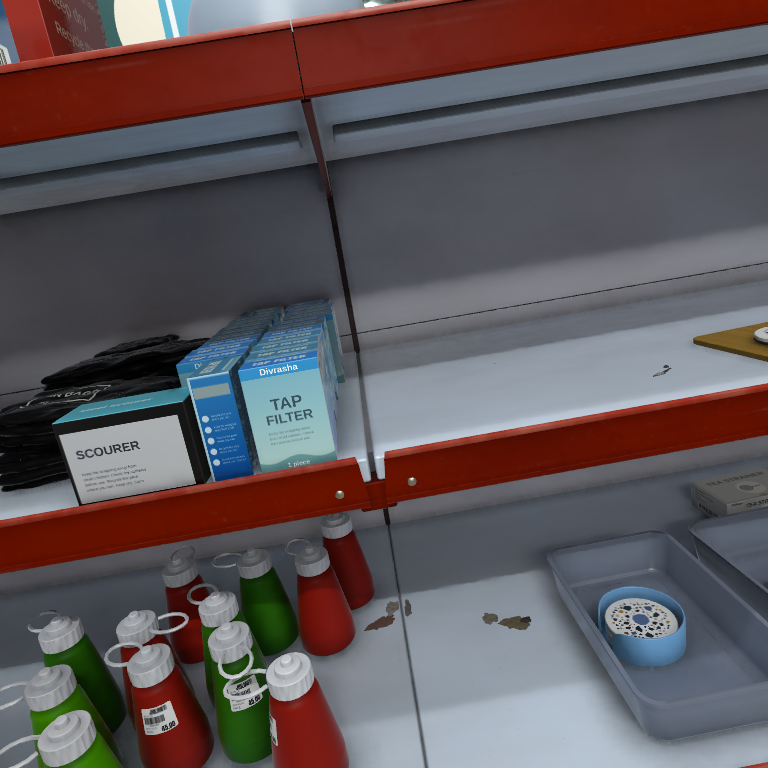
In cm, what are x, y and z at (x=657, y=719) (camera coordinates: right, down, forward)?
(28.1, 34.5, 57.8)

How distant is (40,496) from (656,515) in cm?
94.7

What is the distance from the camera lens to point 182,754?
24.88 inches

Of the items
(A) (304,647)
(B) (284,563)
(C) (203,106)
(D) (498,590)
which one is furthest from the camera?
(B) (284,563)

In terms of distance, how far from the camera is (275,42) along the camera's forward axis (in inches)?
16.05

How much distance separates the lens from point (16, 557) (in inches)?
20.82

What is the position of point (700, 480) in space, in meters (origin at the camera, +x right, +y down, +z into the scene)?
(0.566, 0.173, 1.006)

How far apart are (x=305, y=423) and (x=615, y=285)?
29.59 inches

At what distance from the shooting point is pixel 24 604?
41.61 inches

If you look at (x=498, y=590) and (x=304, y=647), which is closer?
(x=304, y=647)

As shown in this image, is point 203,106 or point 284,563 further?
point 284,563

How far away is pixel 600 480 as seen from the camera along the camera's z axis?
1138mm

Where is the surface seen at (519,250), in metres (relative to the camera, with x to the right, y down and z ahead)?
(0.243, -0.240, 1.010)

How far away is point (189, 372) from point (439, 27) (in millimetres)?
392

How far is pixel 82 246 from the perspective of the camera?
95.6 cm

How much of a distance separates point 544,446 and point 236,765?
20.19 inches

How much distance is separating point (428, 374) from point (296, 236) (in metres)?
0.374

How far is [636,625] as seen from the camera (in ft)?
2.341

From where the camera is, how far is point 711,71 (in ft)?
2.183

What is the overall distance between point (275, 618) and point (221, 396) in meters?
0.437

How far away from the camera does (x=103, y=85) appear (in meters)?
0.407

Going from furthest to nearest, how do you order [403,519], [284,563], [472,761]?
[403,519]
[284,563]
[472,761]

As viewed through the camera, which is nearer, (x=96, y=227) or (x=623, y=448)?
(x=623, y=448)
